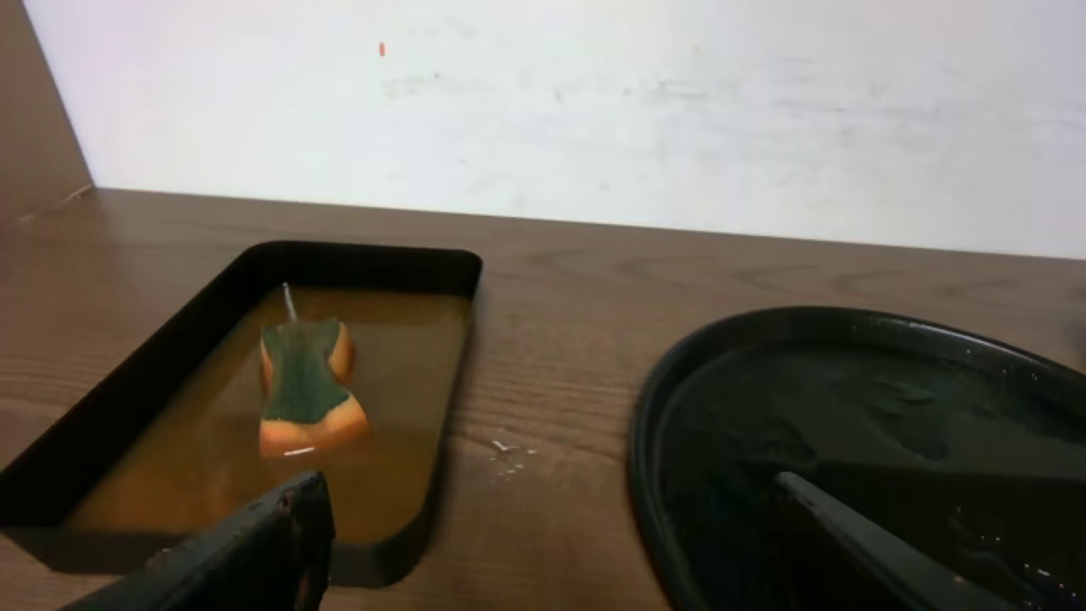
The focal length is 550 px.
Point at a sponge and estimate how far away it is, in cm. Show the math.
Pixel: (306, 389)
Endpoints: (262, 370), (350, 370)
Size in pixels = 350 - 262 = 88 px
Actual size ≈ 5.2 cm
Distance from the camera = focal length * actual size / size in pixels = 550 * 5.2 / 88 = 32.5 cm
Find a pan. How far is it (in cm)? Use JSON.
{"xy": [367, 257], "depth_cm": 44.6}
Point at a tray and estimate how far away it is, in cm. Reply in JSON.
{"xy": [849, 423], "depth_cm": 34.9}
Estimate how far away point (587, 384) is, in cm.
37.6
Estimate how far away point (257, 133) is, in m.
0.584
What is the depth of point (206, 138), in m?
0.591
